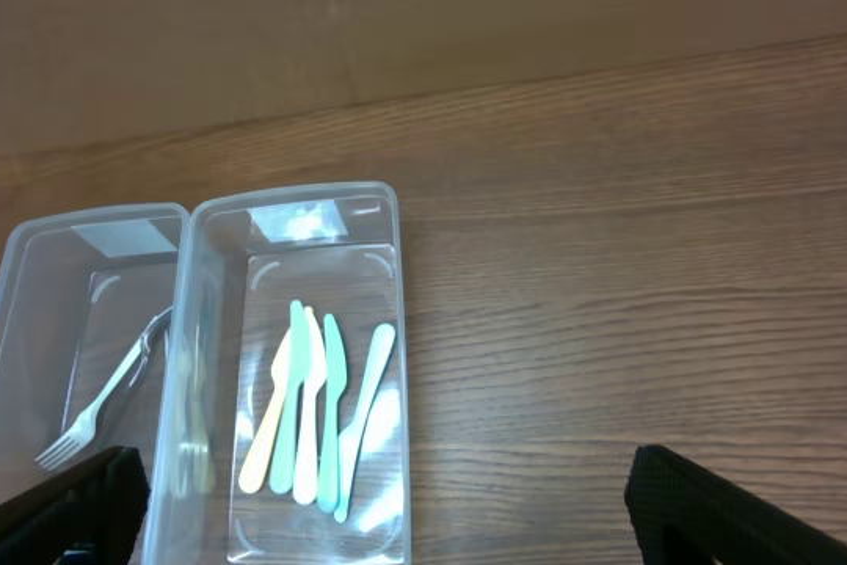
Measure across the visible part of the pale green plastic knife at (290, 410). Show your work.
True span: about 16.6 cm
Endpoints: (281, 494), (303, 310)
Span in pixels = sqrt((303 - 281)^2 + (494 - 310)^2) = 185 px
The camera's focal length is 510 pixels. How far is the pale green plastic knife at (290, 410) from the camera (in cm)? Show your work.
Distance from the camera = focal length * true span / span in pixels = 510 * 16.6 / 185 = 45.8 cm
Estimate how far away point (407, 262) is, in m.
0.509
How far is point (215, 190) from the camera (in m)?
0.583
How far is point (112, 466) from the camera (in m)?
0.084
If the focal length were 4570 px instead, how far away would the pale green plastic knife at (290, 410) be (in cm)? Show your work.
Distance from the camera = focal length * true span / span in pixels = 4570 * 16.6 / 185 = 410.1 cm
